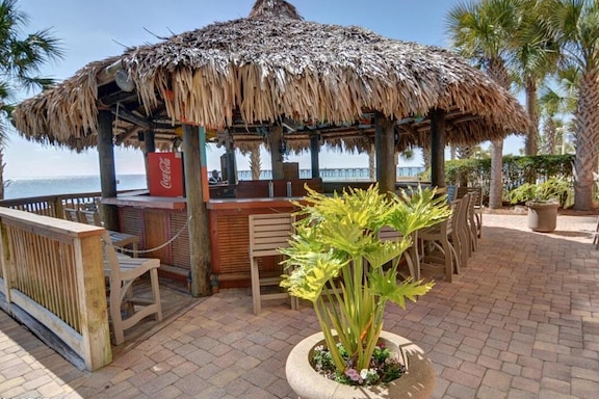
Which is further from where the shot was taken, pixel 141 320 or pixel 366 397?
pixel 141 320

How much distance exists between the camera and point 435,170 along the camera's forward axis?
573cm

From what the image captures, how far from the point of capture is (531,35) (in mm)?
8287

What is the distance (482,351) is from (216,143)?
26.0 ft

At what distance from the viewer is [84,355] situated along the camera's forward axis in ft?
8.25

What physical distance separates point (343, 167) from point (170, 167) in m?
20.7

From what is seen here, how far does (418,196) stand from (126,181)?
78.6 m

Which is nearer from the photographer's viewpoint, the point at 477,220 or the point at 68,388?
the point at 68,388

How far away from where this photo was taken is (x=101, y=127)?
5169mm

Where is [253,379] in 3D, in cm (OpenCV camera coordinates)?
(-33, 128, 231)

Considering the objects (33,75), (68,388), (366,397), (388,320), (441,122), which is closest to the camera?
(366,397)

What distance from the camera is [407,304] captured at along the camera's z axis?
3.55 metres

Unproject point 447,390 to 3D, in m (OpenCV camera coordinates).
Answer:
(0.97, 1.24, 2.10)

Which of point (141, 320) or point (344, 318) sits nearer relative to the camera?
point (344, 318)

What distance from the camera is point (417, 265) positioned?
3.92 metres

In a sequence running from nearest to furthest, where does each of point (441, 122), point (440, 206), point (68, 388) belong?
point (440, 206) → point (68, 388) → point (441, 122)

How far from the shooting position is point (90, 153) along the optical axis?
289 inches

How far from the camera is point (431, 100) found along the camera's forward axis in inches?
159

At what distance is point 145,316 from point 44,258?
1.04 m

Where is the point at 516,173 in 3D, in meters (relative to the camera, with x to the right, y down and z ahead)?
(7.12, -0.88, 10.53)

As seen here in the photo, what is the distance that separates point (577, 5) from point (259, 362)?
1046 cm

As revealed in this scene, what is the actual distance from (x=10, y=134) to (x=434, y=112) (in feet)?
31.9

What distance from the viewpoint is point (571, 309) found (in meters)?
3.20
